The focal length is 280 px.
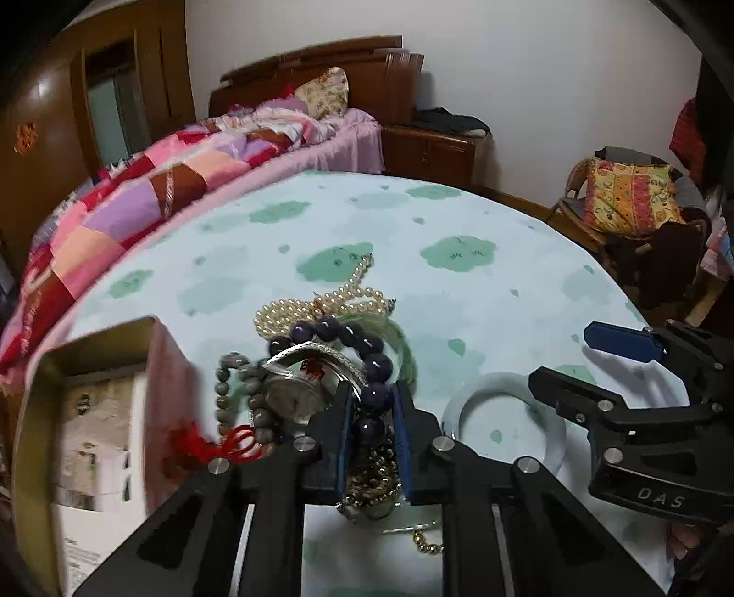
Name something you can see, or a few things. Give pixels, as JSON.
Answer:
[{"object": "purple bead bracelet", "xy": [367, 363]}, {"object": "open box", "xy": [92, 413]}, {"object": "pearl necklace", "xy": [330, 299]}]

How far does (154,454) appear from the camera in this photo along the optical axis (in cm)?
8.8

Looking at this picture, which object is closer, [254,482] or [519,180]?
[254,482]

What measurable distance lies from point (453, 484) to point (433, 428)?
0.026 m

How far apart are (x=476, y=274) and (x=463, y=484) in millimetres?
185

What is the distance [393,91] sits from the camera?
1.205 metres

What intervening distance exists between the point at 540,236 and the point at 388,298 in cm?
18.0

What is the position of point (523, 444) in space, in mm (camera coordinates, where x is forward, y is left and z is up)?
(126, -83, -69)

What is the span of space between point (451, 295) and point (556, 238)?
6.15 inches

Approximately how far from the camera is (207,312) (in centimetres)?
19.7

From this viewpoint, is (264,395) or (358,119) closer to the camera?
(264,395)

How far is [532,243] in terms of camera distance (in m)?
0.237

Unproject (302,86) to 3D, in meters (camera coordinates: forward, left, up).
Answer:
(1.301, 0.426, 1.454)

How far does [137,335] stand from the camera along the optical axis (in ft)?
0.458

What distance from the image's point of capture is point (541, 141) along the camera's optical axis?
3.895 ft

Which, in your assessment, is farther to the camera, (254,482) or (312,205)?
(312,205)

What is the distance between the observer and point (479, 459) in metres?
0.069

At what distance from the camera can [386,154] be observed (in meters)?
1.385
